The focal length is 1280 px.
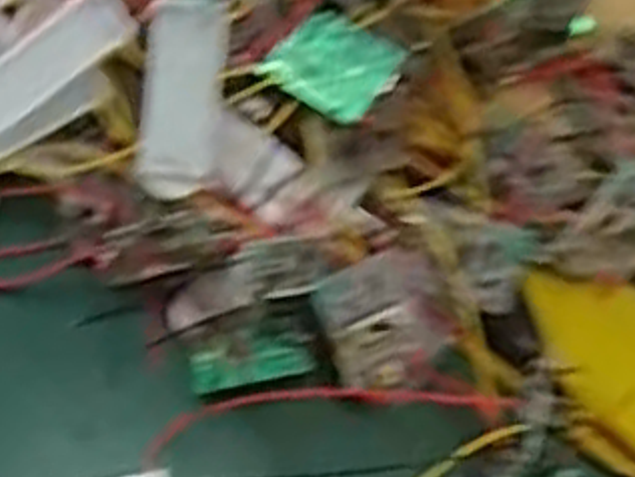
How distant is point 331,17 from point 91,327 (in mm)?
121

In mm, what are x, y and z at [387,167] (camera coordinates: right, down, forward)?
(21, -22, 401)

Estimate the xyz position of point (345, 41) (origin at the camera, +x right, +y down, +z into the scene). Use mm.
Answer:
(8, -58, 376)

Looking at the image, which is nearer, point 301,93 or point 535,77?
point 301,93

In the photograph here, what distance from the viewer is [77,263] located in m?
0.399

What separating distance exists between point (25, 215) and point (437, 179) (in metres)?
0.132

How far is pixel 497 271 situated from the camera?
38.4cm

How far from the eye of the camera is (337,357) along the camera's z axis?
1.232 ft

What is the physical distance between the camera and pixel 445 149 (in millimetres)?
400

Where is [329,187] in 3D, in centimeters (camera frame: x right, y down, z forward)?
(0.3, -1.6, 39.1)

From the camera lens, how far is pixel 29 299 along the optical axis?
403 millimetres

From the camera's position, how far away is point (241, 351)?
38.7 centimetres

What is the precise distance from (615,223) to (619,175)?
1.4cm

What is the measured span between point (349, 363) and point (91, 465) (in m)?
0.084

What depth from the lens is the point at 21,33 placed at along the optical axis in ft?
1.273

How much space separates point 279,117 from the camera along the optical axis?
14.81 inches

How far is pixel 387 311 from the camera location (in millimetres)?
371

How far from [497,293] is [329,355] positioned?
0.174ft

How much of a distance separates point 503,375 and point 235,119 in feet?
0.356

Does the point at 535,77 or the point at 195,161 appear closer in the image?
the point at 195,161
